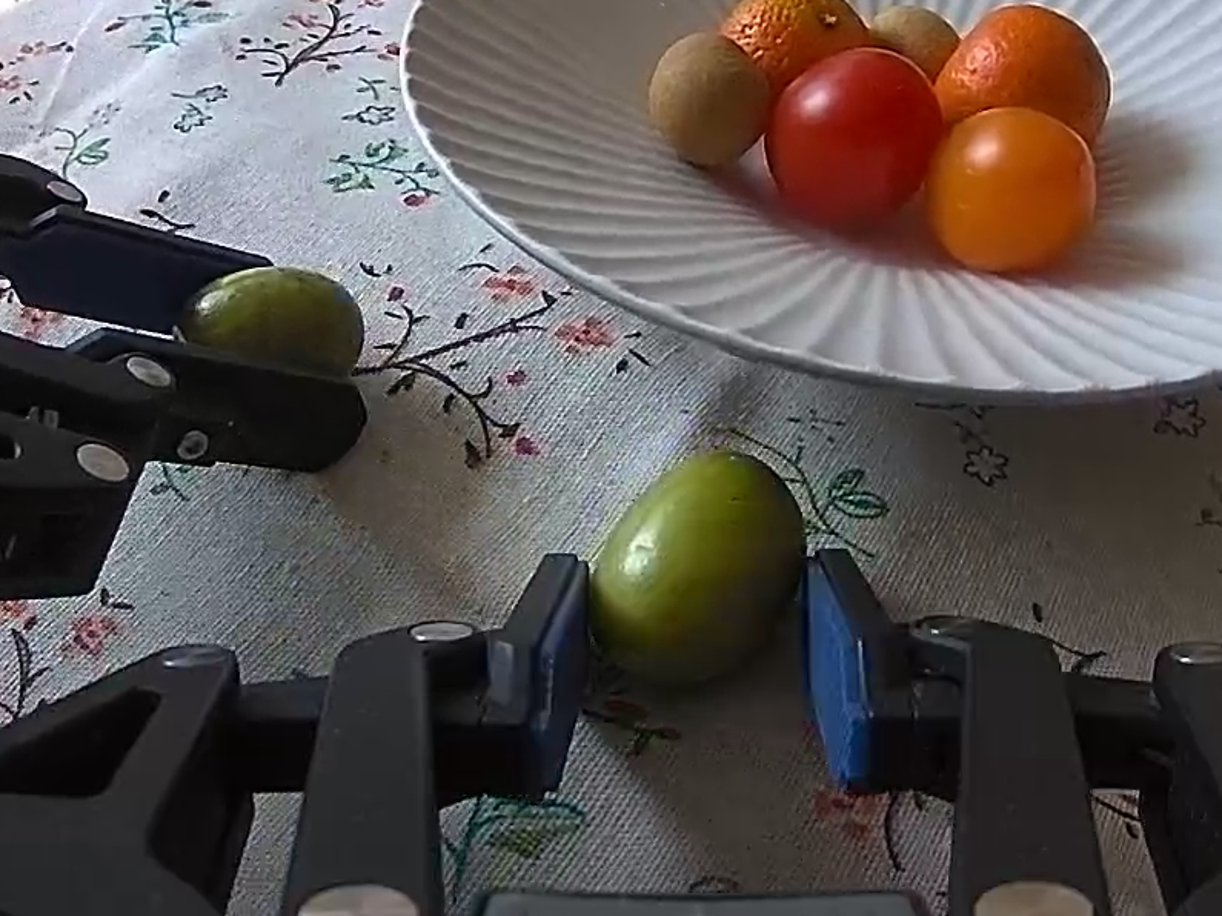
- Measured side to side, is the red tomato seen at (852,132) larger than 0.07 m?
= no
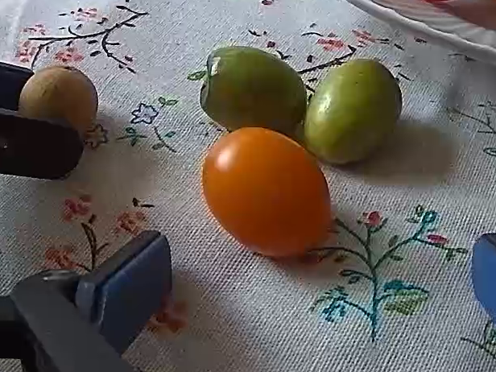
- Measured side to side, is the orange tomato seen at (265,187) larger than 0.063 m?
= no
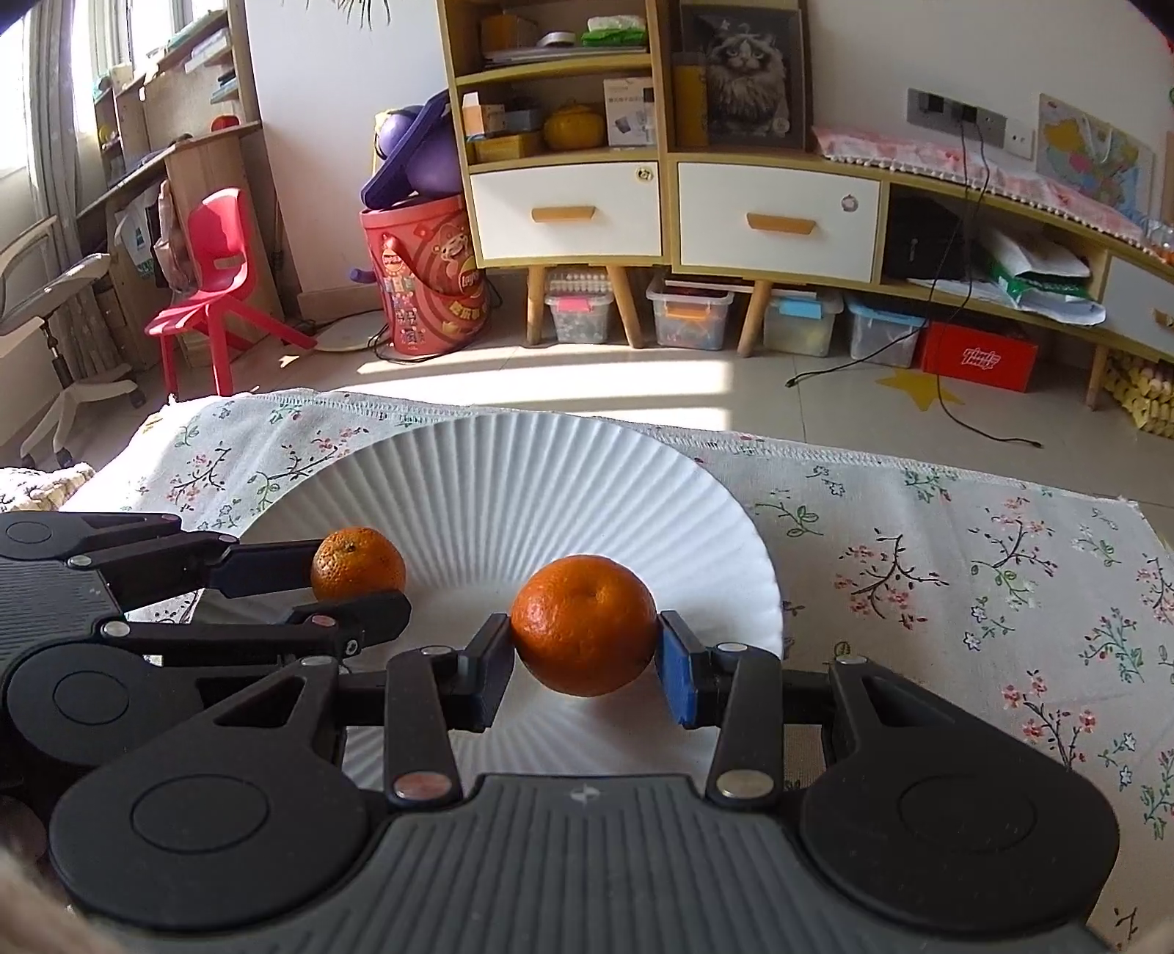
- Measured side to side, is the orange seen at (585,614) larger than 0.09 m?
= no
